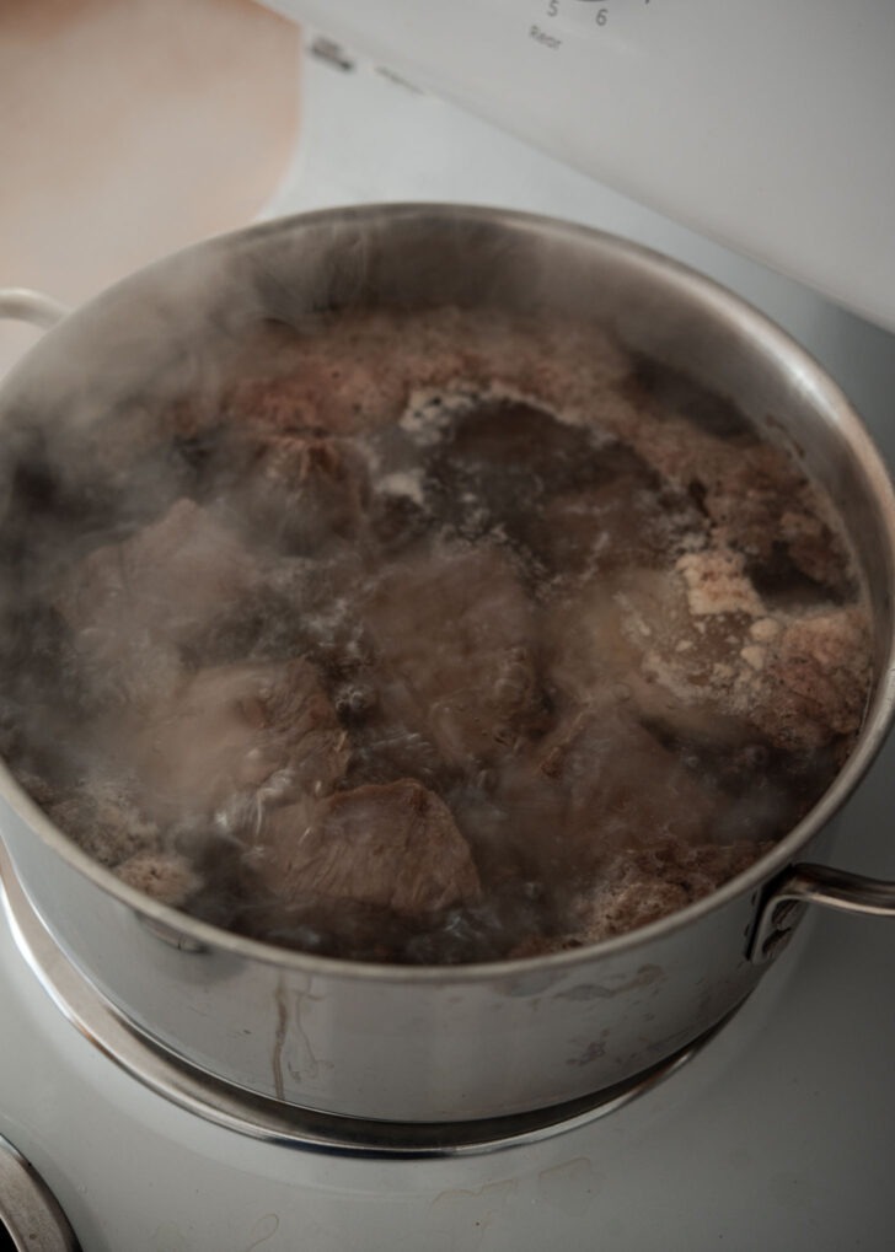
Measured from the camera, the chunk of meat @ [369, 849] is 0.568 m away.
Comparing the spot at pixel [768, 175] and the spot at pixel [154, 496], the more distant object is the spot at pixel [154, 496].
Straight-line distance, the chunk of meat @ [369, 849] to the spot at pixel [154, 496]: 0.175 m.
The Euclidean distance from the spot at pixel [605, 712] to the spot at pixel [62, 579] measures 0.181 m.
The spot at pixel [605, 712] lies at roughly 0.619 m from the camera.
The spot at pixel [62, 579] sits 0.641 m from the camera.
